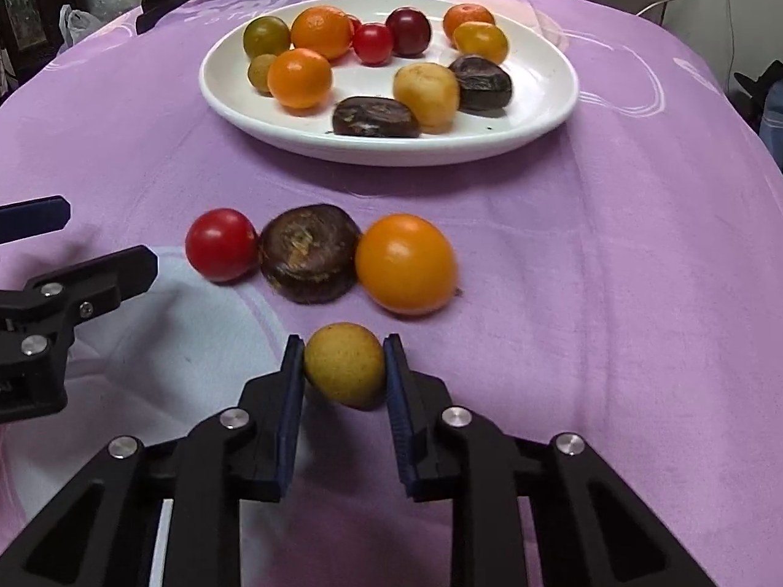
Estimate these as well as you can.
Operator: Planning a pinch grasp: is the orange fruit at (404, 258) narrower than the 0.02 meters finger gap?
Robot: No.
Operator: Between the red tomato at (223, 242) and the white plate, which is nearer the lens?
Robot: The red tomato is in front.
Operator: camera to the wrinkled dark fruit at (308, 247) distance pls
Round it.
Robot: Looks like 0.14 meters.
